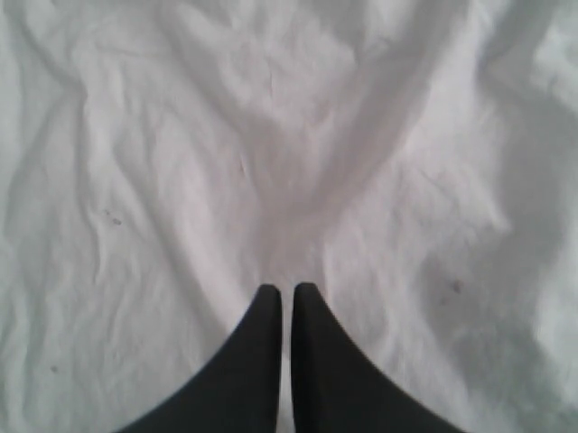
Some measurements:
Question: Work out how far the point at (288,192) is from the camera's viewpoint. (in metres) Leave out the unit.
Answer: 0.216

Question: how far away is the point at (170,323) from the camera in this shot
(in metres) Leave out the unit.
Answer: 0.252

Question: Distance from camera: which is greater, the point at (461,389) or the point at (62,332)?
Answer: point at (62,332)

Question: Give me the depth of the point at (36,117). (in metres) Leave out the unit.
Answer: 0.281

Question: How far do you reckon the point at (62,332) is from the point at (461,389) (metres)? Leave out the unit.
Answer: 0.238

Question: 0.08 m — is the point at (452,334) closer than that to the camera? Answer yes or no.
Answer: No.

